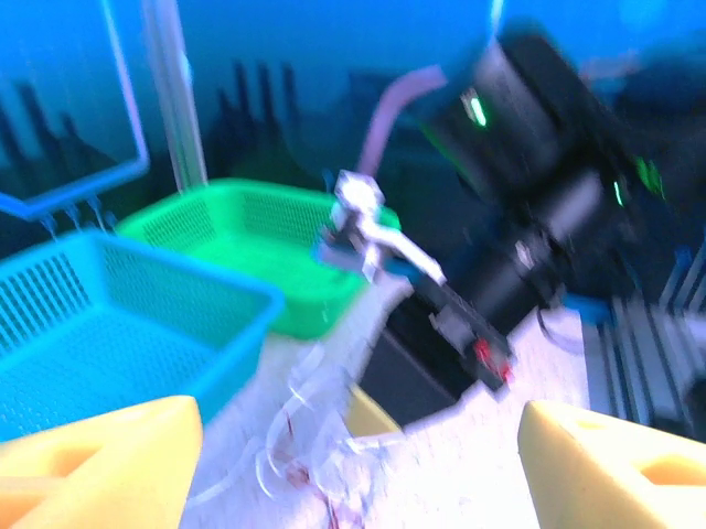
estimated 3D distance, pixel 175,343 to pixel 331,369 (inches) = 8.0
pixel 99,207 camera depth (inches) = 25.5
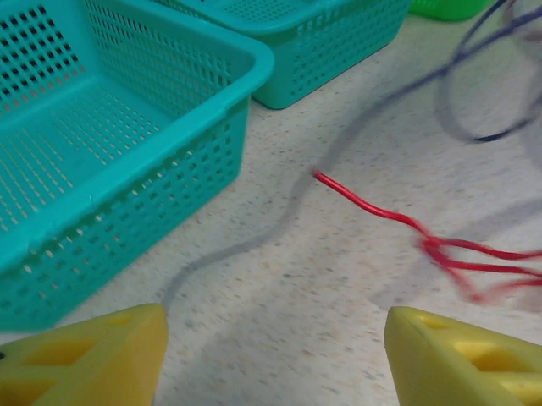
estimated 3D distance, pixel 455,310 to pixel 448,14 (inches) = 14.8
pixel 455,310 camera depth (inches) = 7.9
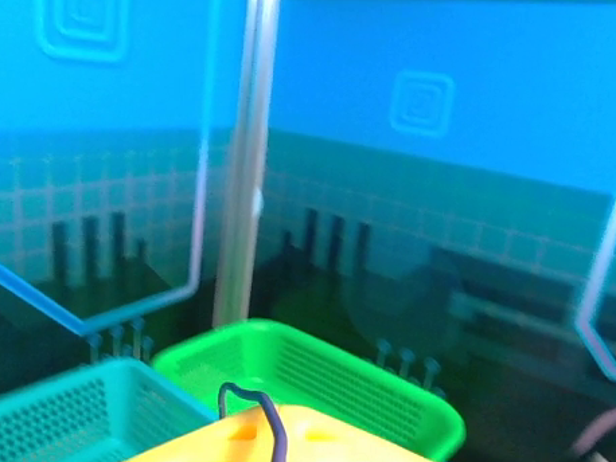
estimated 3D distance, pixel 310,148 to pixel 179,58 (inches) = 8.8
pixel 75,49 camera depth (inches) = 21.8
